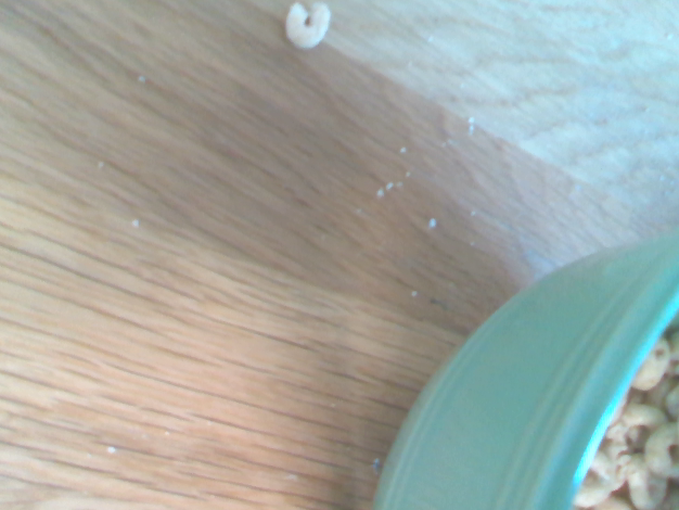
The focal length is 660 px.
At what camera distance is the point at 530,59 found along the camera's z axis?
172mm

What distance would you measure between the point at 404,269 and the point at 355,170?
26mm

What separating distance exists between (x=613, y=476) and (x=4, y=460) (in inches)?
4.91

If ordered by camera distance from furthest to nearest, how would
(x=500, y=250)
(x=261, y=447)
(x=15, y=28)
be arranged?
(x=500, y=250)
(x=261, y=447)
(x=15, y=28)

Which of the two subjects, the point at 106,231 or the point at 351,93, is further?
the point at 351,93

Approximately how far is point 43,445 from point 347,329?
64mm

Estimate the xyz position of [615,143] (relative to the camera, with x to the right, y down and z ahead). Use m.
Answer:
(0.078, -0.031, 0.187)

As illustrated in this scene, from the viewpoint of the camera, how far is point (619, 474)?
0.15m

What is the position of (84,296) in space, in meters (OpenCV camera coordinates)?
(-0.047, 0.008, 0.122)

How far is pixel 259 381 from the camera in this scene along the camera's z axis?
138 millimetres

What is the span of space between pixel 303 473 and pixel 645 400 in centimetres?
8.0

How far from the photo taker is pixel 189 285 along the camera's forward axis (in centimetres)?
13.1

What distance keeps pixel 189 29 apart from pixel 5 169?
4.4 centimetres

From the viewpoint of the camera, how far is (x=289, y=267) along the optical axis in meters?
0.14

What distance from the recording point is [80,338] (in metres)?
0.12

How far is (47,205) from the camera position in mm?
120

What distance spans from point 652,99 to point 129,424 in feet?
0.55

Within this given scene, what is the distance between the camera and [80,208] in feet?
0.40

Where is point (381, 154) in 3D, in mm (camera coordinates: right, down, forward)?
(10, -23, 152)

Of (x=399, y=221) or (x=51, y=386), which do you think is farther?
(x=399, y=221)

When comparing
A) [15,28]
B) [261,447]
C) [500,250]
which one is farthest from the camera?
[500,250]

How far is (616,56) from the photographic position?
18.7cm

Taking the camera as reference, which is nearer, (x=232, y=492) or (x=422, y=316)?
(x=232, y=492)
